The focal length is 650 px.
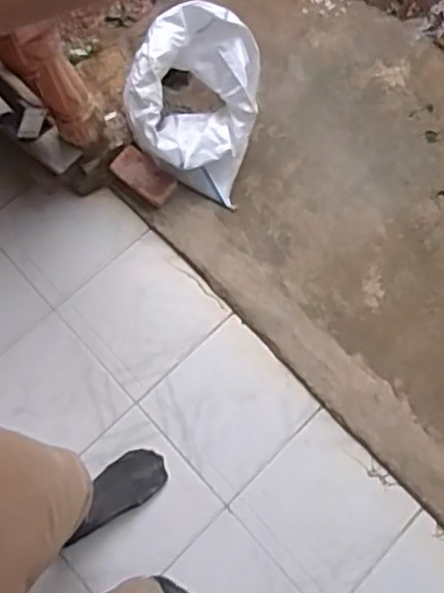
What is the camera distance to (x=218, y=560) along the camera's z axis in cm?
146.7

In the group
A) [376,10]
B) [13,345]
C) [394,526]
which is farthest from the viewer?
[376,10]

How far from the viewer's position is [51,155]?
1.531m

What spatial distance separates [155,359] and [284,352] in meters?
0.303

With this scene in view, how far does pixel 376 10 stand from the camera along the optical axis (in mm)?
1841

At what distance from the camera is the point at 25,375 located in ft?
5.206

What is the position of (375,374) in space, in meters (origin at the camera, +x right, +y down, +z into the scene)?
(0.363, 0.181, 1.518)

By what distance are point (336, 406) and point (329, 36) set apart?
1.049 metres

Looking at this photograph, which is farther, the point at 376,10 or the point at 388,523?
the point at 376,10

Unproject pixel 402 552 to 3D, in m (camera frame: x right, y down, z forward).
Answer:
(0.392, 0.542, 1.432)

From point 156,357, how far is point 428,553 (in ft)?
2.425

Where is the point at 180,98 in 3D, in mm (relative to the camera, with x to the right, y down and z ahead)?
(-104, -503, 1617)

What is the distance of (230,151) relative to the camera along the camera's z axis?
156.8 cm

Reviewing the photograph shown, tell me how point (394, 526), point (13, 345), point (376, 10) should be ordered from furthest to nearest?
1. point (376, 10)
2. point (13, 345)
3. point (394, 526)

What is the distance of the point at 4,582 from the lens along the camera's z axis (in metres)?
0.635

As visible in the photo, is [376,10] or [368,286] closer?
[368,286]

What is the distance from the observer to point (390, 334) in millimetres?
1551

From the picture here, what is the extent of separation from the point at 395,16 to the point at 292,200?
0.720m

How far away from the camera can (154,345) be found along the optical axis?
5.231 feet

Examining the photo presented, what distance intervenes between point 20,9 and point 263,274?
1359 millimetres

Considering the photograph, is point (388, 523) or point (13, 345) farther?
point (13, 345)

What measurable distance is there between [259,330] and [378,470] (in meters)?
0.411

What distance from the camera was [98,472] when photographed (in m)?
1.531
